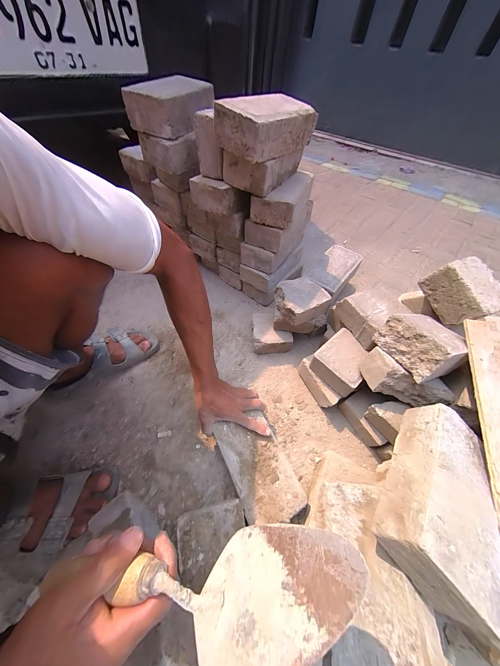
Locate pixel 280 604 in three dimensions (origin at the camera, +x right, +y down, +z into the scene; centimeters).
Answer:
(2.1, 18.5, 14.5)

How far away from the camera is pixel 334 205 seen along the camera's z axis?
3.615 feet

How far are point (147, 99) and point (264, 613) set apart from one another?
2.445 feet

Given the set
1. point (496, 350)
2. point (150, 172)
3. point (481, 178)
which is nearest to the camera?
point (496, 350)

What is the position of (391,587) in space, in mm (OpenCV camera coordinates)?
(163, 295, 246)

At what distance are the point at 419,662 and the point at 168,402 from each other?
0.50 m

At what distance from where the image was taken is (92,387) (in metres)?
0.52

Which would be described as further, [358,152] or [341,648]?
[358,152]

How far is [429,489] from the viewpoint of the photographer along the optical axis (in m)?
0.24

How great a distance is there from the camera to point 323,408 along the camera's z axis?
1.706ft

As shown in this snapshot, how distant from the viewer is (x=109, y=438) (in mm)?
455

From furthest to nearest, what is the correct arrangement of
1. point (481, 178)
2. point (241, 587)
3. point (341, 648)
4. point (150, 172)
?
point (481, 178) > point (150, 172) > point (341, 648) > point (241, 587)

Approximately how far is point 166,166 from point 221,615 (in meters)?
0.72

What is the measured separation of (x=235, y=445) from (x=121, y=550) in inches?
9.65

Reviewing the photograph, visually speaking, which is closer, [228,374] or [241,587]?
[241,587]

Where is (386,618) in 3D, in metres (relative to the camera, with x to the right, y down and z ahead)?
(0.154, 0.321, 0.239)

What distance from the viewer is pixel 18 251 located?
6.90 inches

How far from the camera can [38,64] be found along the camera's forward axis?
18.68 inches

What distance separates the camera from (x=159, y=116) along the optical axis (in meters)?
0.44

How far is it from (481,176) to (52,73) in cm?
219.2

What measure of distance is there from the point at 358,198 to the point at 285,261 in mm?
888

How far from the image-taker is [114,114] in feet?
1.86
